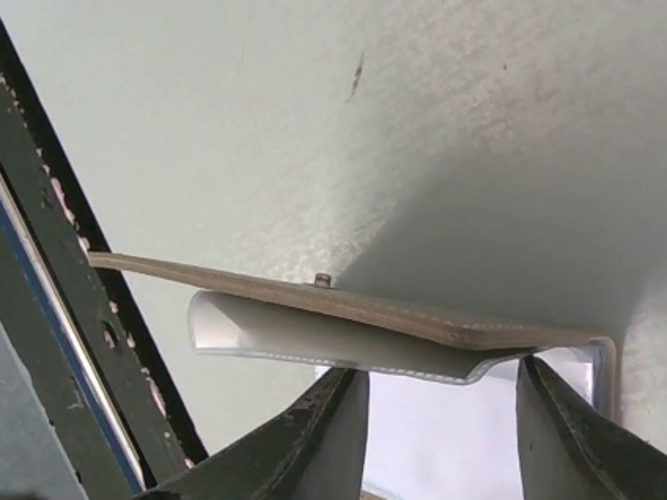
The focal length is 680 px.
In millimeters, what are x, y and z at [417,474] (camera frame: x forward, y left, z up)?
(221, -28, -75)

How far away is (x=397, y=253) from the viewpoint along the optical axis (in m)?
0.206

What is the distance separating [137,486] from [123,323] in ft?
0.321

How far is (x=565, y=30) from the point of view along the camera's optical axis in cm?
15.3

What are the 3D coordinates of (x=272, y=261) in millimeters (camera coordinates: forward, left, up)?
(246, 20, -4)

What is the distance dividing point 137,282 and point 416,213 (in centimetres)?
16.1

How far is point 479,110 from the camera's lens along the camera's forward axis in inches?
6.85

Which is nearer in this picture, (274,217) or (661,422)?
(661,422)

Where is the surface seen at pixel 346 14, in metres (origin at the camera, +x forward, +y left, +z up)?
(0.195, -0.004, 0.065)

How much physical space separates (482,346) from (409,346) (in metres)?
0.013

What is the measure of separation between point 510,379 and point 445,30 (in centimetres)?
9.5

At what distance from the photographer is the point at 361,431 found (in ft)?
0.431

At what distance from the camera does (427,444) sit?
0.700 feet

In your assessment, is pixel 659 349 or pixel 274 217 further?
pixel 274 217

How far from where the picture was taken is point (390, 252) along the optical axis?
208mm

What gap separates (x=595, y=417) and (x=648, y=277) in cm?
7.0

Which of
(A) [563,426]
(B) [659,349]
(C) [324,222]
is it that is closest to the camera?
(A) [563,426]

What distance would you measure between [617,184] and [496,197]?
34 mm

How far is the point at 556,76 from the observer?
15.7 cm

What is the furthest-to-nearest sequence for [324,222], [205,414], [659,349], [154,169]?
[205,414], [154,169], [324,222], [659,349]

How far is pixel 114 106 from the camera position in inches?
11.25

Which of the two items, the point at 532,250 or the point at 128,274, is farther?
the point at 128,274

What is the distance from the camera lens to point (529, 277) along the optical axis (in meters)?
0.176
